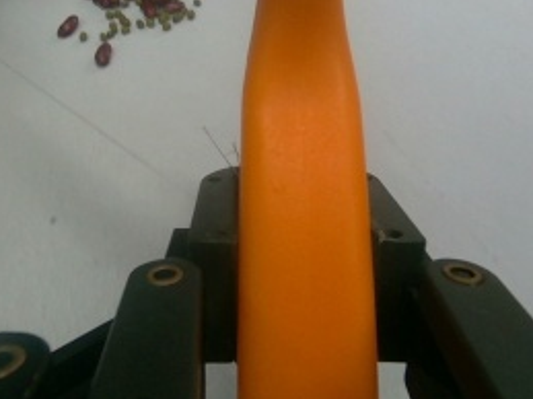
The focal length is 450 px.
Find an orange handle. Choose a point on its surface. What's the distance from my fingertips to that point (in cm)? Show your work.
Where the fingertips would meet: at (281, 212), depth ≈ 11.2 cm
Orange handle: at (305, 284), depth ≈ 7.4 cm
Ahead = object depth - fingertip depth = 7.4 - 11.2 = -3.8 cm
Right of the fingertips ≈ 0.1 cm
Down from the fingertips ≈ 0.9 cm
Distance = √(ahead² + right² + down²) = √((-3.8)² + 0.1² + 0.9²) = 3.9 cm
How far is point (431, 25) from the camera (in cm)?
26.5
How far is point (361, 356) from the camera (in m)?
0.070
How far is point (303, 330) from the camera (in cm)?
7.1
